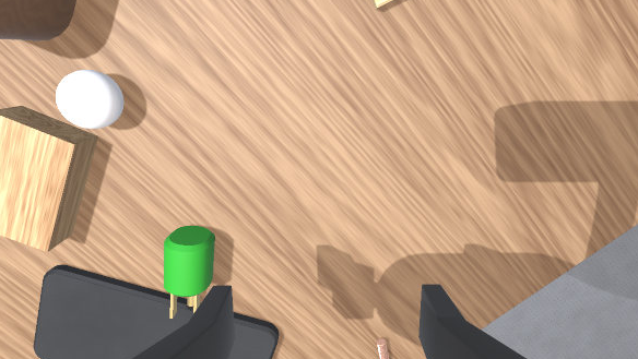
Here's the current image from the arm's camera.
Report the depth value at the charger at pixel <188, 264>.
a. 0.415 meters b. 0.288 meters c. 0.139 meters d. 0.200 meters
d.
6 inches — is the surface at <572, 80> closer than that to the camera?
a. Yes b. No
b.
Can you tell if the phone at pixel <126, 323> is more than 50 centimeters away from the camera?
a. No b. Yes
a.
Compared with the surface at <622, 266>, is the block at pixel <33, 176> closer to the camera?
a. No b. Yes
b.
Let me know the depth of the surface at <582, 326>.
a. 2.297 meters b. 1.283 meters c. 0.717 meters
b.
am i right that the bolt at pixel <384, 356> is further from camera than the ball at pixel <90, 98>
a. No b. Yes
b.
